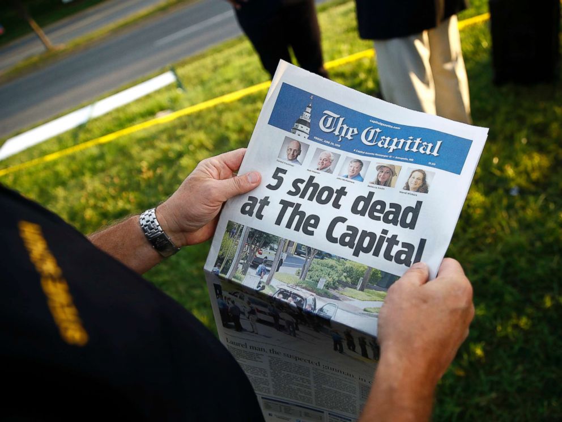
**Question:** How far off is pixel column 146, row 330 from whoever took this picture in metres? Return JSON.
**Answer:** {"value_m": 0.536}

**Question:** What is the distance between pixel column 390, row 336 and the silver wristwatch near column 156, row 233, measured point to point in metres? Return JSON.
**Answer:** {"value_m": 0.338}

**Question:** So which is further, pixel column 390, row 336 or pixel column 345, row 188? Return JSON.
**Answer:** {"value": "pixel column 345, row 188"}

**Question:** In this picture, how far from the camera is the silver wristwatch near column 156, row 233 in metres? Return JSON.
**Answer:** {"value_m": 0.808}

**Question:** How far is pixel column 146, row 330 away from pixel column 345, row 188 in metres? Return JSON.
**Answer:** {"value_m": 0.312}

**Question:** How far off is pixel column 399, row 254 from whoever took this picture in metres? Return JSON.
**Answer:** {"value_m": 0.705}

